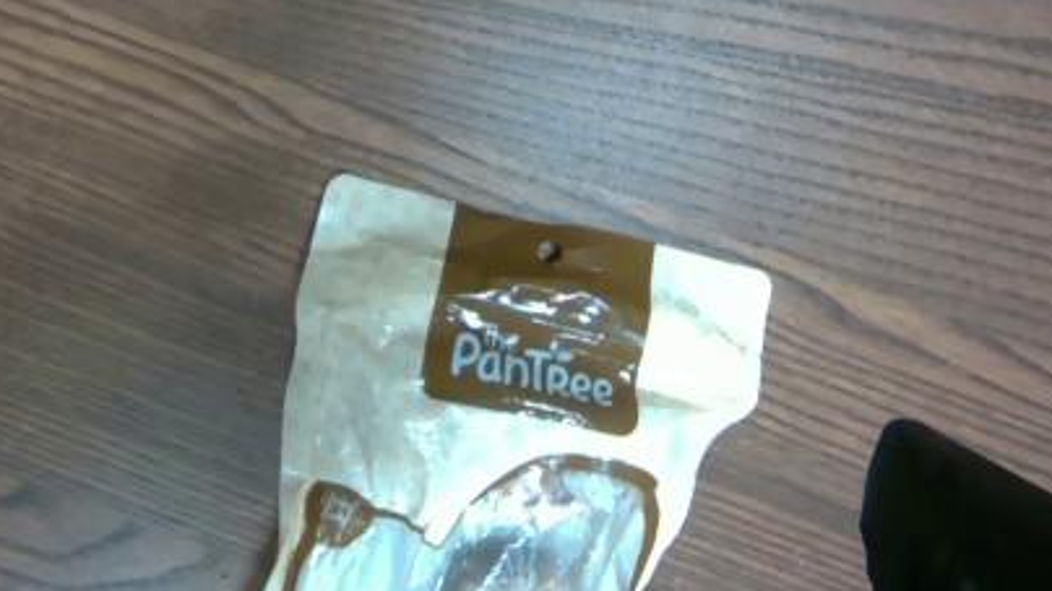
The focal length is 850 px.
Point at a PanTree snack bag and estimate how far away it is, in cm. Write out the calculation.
Position in the image: (527, 355)
Opposite edges: (287, 405), (697, 465)
Apparent size = √((697 - 287)² + (465 - 405)²) = 414 px
Actual size ≈ 13.8 cm
Distance = focal length · actual size / apparent size = 850 · 13.8 / 414 = 28.3 cm
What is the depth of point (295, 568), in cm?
27.5
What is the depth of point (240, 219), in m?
0.289
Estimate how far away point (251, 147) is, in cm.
28.8
